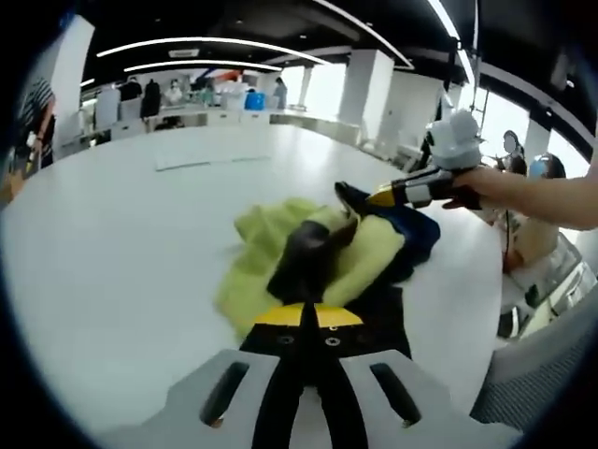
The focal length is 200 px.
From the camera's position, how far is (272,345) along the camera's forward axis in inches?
2.75

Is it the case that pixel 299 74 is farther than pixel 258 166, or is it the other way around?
pixel 299 74

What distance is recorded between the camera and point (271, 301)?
145 millimetres

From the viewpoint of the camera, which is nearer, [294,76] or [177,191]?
[177,191]

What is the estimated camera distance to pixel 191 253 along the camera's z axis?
17.8 centimetres

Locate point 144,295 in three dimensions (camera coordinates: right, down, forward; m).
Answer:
(-0.146, 0.066, 0.123)

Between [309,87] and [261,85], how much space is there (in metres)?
1.573

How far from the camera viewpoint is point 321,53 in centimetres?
382.1

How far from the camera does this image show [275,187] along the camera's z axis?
0.332 metres

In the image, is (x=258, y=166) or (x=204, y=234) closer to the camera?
(x=204, y=234)

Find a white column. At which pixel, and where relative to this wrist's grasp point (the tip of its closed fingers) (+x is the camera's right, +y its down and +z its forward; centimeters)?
(364,89), offset (114.3, -267.8, 307.0)

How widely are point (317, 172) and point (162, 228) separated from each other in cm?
33.4

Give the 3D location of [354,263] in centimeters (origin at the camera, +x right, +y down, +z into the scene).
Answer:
(4.4, 3.9, 18.1)

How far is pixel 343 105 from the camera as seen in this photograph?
3.735 m

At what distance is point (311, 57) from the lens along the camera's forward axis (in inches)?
158.26

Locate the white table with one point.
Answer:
(121, 244)

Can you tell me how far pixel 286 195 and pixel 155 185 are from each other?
239 millimetres

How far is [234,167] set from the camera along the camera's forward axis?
380 millimetres

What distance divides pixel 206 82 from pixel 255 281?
6.446m
